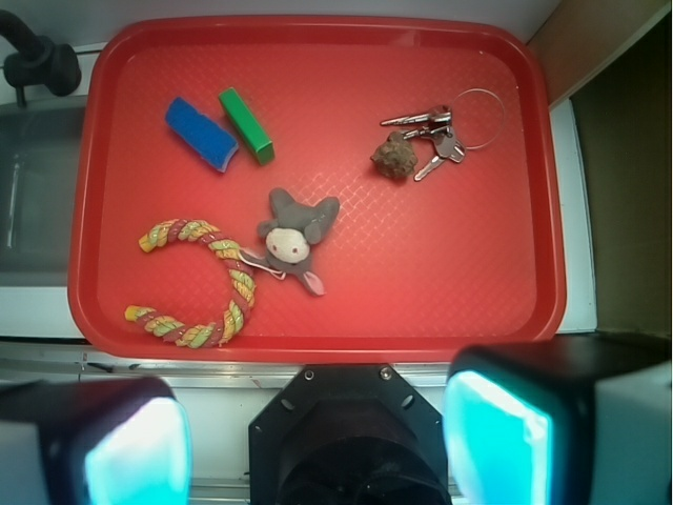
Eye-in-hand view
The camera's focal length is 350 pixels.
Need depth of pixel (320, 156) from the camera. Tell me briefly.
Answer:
Depth: 303 millimetres.
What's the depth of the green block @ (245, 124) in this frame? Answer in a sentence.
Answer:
That's 283 millimetres.
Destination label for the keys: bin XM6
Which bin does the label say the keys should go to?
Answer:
The keys should go to bin XM6.
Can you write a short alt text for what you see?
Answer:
A red tray holds a grey toy animal, a curved rope, two blocks, a brown lump and a ring of keys.
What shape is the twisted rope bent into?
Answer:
A C-like curve
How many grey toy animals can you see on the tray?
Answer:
Just one
